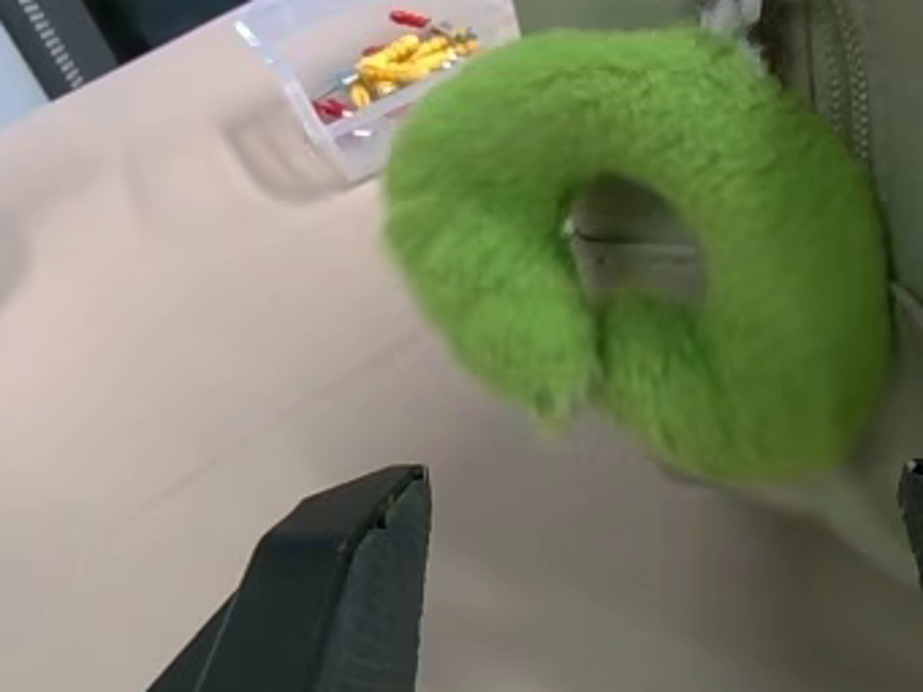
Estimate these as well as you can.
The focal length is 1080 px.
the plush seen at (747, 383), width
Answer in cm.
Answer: It's about 6.5 centimeters across.
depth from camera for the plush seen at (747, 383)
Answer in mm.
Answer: Approximately 129 millimeters.
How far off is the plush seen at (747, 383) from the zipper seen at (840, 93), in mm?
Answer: The distance is about 35 millimeters.
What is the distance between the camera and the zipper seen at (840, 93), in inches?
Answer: The depth is 4.7 inches.
